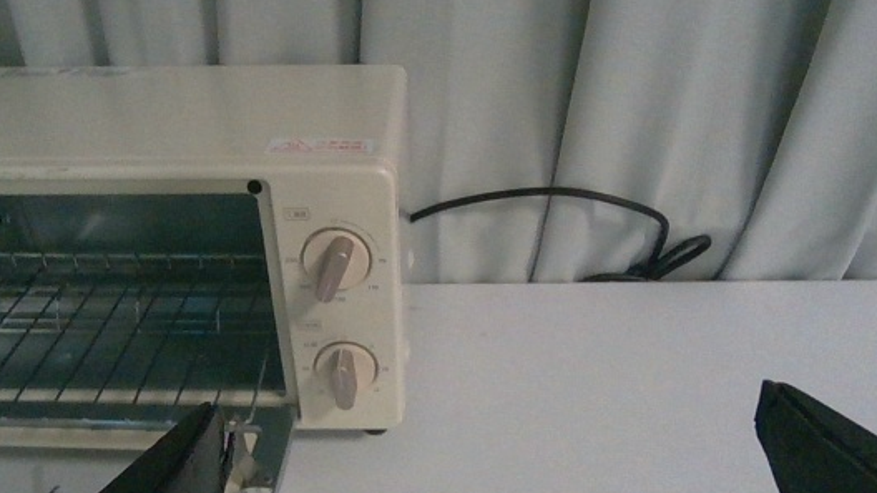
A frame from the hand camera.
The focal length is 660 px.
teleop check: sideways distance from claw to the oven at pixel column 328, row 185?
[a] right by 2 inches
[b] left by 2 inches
[b]
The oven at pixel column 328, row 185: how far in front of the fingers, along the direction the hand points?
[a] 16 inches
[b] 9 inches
[b]
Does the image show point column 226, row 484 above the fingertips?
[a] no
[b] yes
[a]
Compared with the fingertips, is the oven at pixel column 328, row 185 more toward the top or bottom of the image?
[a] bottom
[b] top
[b]
